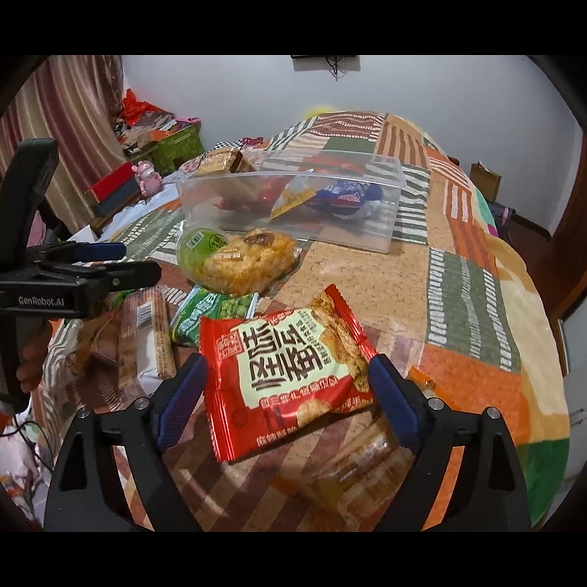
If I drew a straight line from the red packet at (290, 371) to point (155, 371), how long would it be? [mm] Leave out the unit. 85
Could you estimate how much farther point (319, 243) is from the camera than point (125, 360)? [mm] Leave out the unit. 103
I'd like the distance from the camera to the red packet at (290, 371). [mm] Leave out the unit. 112
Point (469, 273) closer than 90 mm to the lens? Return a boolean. False
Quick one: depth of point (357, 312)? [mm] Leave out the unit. 162
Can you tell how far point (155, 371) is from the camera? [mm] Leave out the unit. 119
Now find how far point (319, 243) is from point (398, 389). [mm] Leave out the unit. 175
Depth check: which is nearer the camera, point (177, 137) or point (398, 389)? point (398, 389)
